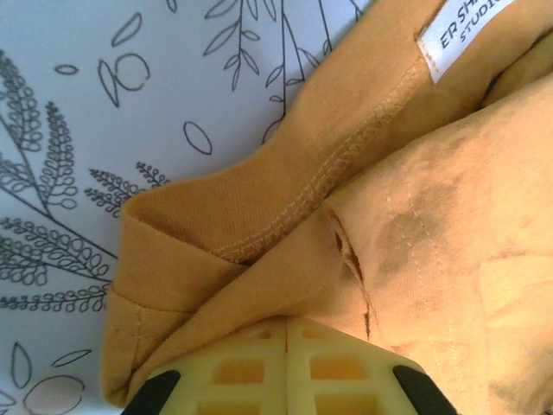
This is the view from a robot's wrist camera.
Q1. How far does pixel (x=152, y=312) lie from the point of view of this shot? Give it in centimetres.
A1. 7.2 centimetres

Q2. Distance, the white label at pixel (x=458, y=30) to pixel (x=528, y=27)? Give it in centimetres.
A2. 2.8 centimetres

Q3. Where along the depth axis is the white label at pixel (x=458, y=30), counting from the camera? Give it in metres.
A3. 0.087 metres

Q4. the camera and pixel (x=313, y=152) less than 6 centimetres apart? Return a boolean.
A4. false

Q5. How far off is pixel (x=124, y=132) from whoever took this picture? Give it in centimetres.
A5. 6.1 centimetres

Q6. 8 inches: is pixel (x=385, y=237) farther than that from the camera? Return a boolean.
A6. false

